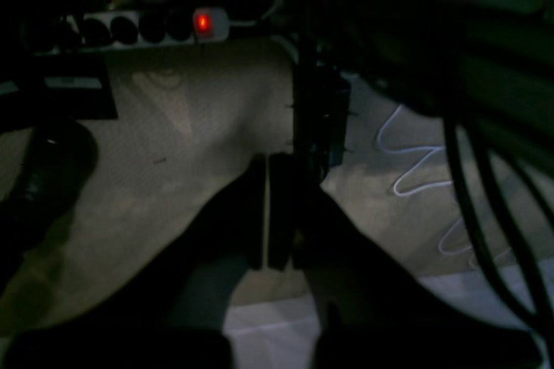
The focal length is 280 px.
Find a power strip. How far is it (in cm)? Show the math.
Position in the image: (146, 28)
Edges: (69, 34), (229, 21)
Size in the image = √((229 − 69)² + (34 − 21)²) = 161 px
True size ≈ 25.9 cm
Depth = focal length × true size / size in the image = 280 × 25.9 / 161 = 45.0 cm
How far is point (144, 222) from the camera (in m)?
0.796
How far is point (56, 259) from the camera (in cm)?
84.0
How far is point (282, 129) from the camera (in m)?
0.682
